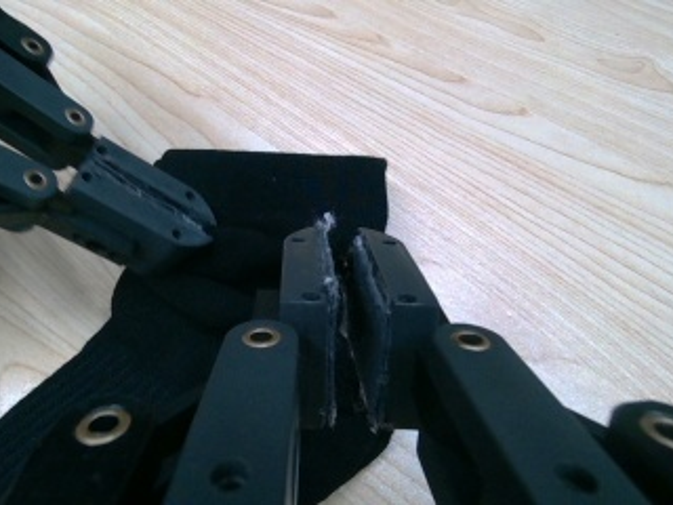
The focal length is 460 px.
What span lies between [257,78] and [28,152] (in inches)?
4.87

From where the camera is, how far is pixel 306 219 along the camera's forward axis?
17.0 cm

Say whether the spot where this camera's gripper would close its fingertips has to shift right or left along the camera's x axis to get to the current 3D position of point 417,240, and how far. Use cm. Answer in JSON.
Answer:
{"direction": "right", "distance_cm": 3.0}

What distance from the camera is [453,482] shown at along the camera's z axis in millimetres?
65

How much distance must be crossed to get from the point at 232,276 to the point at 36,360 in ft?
0.237

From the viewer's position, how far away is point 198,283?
0.441ft

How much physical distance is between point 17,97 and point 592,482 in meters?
0.142

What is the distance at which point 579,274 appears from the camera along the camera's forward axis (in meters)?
0.170

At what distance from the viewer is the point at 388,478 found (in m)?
0.122

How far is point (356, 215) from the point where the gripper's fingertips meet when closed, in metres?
0.063

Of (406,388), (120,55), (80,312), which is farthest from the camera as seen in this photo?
(120,55)

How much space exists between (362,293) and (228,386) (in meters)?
0.038

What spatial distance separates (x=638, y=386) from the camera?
0.148 meters

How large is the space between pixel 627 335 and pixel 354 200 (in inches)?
4.03

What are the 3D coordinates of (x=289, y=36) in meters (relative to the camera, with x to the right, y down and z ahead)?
(-0.025, -0.115, 0.242)

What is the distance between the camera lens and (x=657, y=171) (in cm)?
19.9

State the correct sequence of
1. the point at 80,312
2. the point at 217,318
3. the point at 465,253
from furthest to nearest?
the point at 465,253 > the point at 80,312 > the point at 217,318

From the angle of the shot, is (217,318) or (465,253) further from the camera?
(465,253)

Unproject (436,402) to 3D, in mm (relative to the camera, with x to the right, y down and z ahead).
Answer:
(15, 22, 69)

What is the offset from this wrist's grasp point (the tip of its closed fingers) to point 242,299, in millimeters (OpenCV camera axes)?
(-29, 8, 26)

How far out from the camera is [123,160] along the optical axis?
117mm

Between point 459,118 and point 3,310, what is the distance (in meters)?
0.200

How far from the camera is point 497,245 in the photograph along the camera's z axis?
6.89 inches

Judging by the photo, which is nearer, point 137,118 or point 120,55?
point 137,118

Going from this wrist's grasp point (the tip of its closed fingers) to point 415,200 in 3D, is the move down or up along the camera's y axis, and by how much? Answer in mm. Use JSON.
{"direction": "up", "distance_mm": 27}

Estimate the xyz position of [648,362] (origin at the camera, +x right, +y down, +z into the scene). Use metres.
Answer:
(0.099, 0.035, 0.153)

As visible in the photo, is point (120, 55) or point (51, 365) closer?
point (51, 365)
